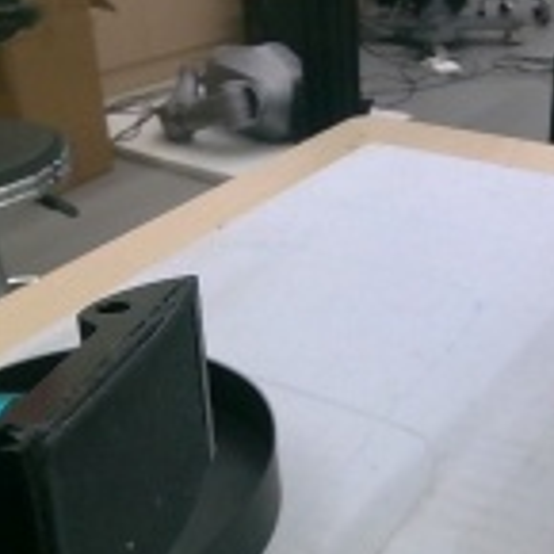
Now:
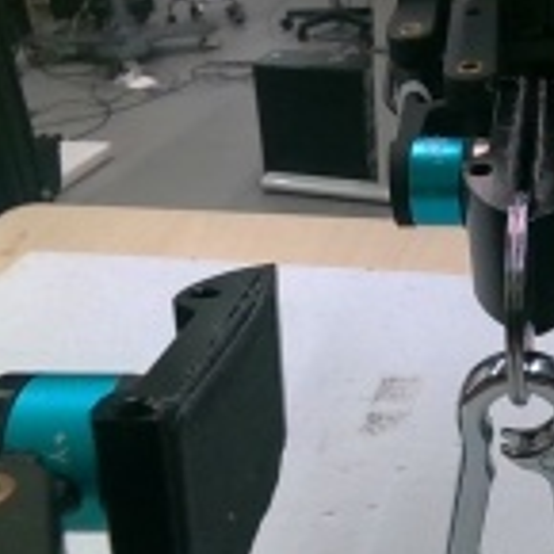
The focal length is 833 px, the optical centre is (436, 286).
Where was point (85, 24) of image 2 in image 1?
[405, 11]
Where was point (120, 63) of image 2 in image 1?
[430, 46]
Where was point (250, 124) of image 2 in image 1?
[541, 112]
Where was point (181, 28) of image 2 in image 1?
[489, 22]
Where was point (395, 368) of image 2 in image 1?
out of view
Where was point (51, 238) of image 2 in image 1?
[388, 137]
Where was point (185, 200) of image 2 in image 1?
hidden
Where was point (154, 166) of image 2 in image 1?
hidden
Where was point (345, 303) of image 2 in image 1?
out of view
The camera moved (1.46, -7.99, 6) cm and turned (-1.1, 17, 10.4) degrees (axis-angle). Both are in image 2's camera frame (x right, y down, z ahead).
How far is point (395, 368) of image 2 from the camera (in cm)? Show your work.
Same point in image 1: out of view, so can't triangulate
Estimated depth ~ 47.4 cm
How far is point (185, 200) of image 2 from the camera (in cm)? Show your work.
Same point in image 1: hidden, so can't triangulate
Estimated depth ~ 221.1 cm
